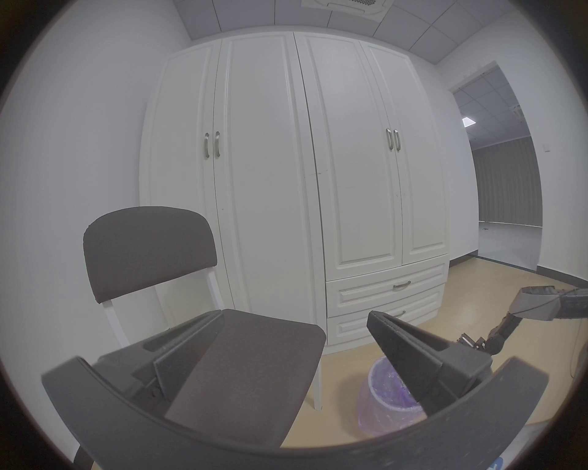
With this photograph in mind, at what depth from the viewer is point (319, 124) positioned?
0.567 meters

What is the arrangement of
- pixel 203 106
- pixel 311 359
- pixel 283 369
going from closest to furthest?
pixel 283 369
pixel 311 359
pixel 203 106

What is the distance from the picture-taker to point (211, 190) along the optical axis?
0.565 m

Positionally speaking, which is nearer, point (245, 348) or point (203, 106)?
point (245, 348)

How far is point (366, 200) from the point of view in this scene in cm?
62.3

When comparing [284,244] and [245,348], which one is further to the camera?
[284,244]

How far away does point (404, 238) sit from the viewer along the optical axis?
0.661 meters

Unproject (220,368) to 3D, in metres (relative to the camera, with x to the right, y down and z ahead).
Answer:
(-0.152, 0.275, 0.250)

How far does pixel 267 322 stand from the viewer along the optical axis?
416 mm

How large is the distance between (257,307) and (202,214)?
0.447 metres

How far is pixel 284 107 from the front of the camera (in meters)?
0.546

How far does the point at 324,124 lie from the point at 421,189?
0.565 meters

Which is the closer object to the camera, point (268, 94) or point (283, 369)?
point (283, 369)

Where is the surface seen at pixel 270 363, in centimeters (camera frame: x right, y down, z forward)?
(-4.7, 26.1, 26.6)

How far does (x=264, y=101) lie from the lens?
0.535 m

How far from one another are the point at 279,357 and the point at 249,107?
84.0 centimetres

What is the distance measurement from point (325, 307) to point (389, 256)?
37.8 centimetres

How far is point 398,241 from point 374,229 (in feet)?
0.510

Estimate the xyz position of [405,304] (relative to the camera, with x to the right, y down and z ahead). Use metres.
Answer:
(0.604, 0.372, 0.708)

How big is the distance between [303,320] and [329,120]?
876 mm

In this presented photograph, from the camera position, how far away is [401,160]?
0.616 meters

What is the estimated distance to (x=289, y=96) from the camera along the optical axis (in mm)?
541

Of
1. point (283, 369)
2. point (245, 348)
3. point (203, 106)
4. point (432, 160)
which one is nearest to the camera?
point (283, 369)
